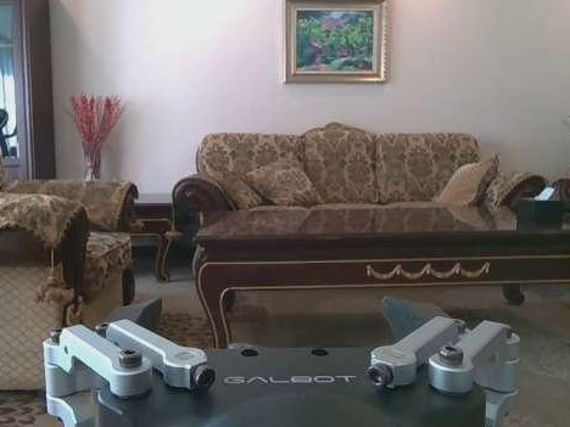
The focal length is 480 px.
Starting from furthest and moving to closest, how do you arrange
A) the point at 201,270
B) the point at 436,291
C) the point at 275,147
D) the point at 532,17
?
the point at 532,17
the point at 275,147
the point at 436,291
the point at 201,270

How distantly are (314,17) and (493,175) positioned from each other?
1.768 m

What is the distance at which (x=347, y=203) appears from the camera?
3.441 metres

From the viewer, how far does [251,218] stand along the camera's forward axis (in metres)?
2.167

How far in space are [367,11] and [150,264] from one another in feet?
8.298

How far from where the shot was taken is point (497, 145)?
3.912 meters

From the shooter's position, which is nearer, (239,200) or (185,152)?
(239,200)

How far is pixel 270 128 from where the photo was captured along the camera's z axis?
373.1 cm

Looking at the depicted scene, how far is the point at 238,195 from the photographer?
9.719 ft

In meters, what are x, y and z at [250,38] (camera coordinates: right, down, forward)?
(-0.270, -1.354, 3.641)

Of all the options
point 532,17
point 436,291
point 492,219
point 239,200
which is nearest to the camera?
point 492,219

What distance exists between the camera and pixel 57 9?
346.8cm

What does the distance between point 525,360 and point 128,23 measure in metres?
3.345

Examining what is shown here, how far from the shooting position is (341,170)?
11.486ft

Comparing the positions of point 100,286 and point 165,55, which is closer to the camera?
point 100,286

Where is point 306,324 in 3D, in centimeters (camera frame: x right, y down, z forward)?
(9.6, 51.9, 228.0)

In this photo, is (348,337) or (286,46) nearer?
(348,337)

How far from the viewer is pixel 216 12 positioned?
3594mm

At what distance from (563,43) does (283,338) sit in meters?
3.411

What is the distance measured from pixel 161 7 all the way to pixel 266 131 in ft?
4.081

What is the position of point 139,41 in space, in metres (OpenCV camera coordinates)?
(-1.119, -1.320, 3.559)

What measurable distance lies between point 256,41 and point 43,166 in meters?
1.849

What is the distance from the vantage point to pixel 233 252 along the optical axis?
5.575ft
